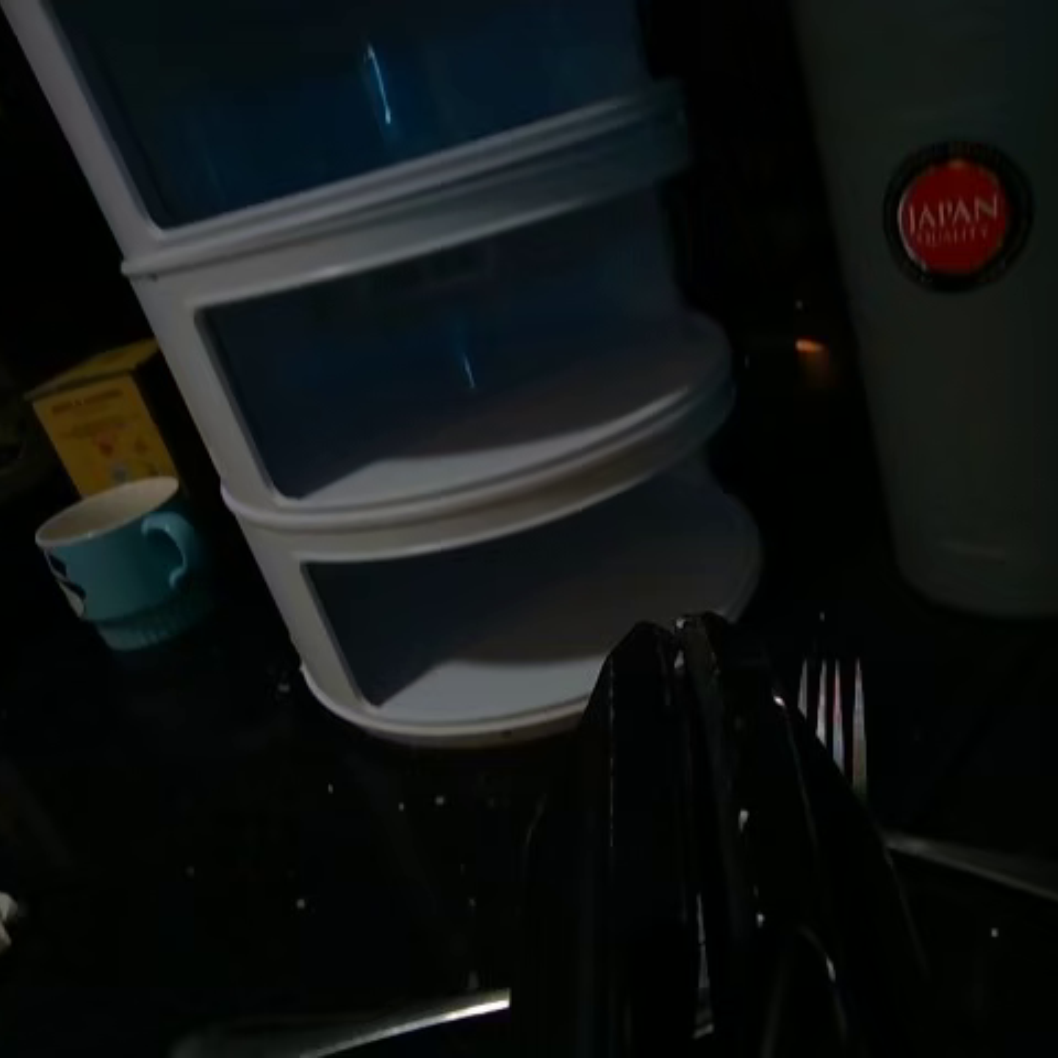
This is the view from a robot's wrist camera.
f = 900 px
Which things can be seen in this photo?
There is a white drawer unit, a blue mug, a yellow box, a tall container with a red sticker, some metal utensils and a black gripper.
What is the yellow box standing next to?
The yellow box is just behind the mug, to the left of the white drawer unit.
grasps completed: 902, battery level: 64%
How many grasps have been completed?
902 grasps have been completed.
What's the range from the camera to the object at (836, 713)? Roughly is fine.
30 centimeters
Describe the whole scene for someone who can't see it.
It is a very dim view of a dark surface with a white drawer unit standing in the middle, tilted in the frame. A blue mug and a yellow box are to its left, and a tall pale container with a red round sticker is to its right. A black gripper reaches in from the bottom, with some shiny metal utensils around it.
